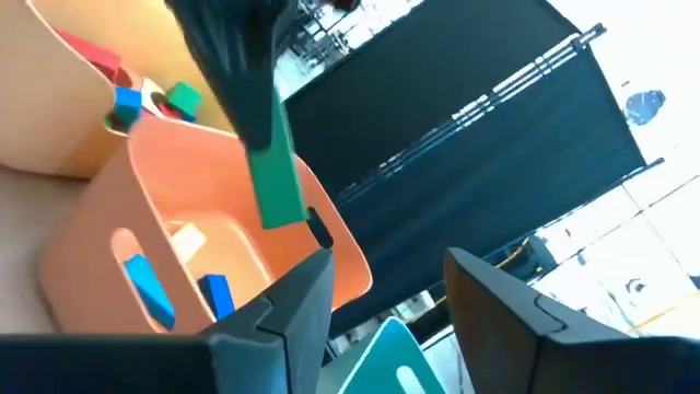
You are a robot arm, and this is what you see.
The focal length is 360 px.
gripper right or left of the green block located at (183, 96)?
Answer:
Right
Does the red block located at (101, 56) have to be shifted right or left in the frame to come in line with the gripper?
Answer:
Right
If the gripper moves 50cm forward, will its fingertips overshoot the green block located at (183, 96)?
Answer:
Yes
